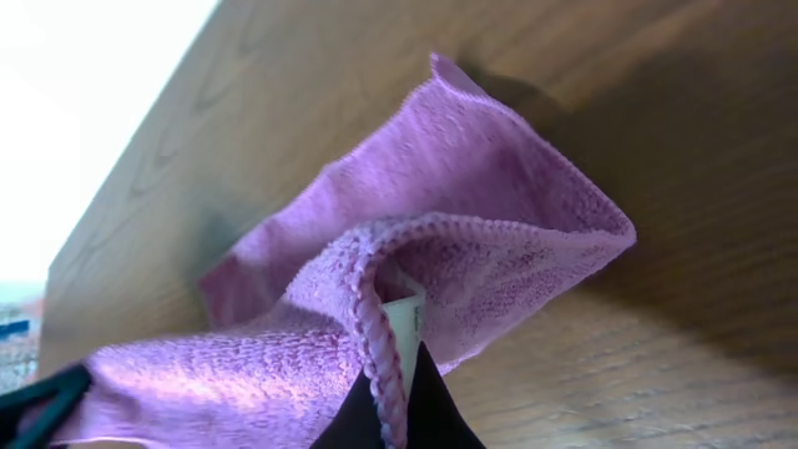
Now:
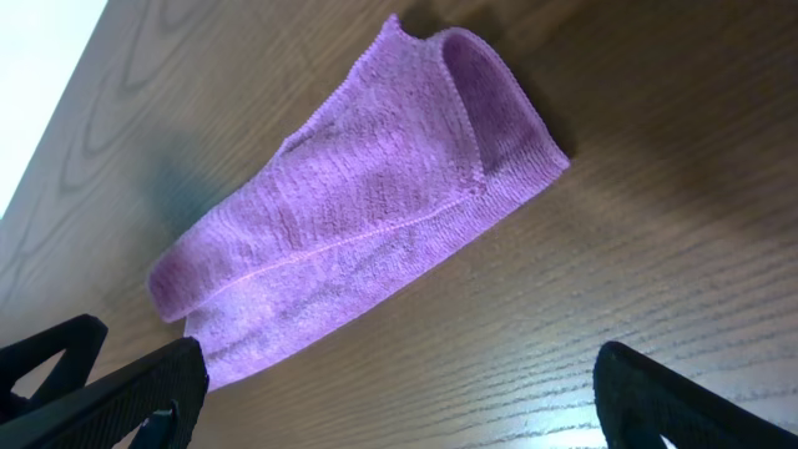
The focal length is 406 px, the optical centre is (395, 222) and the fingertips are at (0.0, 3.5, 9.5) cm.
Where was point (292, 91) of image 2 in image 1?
[343, 116]
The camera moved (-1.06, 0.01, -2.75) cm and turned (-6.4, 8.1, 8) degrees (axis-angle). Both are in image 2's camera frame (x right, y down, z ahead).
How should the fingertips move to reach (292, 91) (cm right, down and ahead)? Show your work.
Match in image 1: (343, 116)
Lens distortion: small
Corrected for the turn = (343, 116) rotated by (6.4, -8.1, -8) degrees = (262, 75)
Shift in x = 262 − 292 = -30 px
Pixels from centre = 262 − 395 = -133 px
Depth = (focal length × move right − pixels from centre × move ahead) ÷ shift = (406 × (-1.06) − (-133) × (-2.75)) ÷ (-30) = (-430.36 − 365.75) ÷ (-30) = -796.11 ÷ (-30) = 26.5 cm
Right of the camera = (x − centre x) × depth ÷ focal length = (292 − 395) × 26.5 ÷ 406 = -6.7 cm
Down from the camera = (y − centre y) × depth ÷ focal length = (91 − 222) × 26.5 ÷ 406 = -8.6 cm
Offset = (right, down, depth) − fingertips = (-6.7, -8.6, 26.5) − (0.0, 3.5, 9.5) = (-6.7, -12.1, 17.0) cm
Is that point where the fingertips would close? no
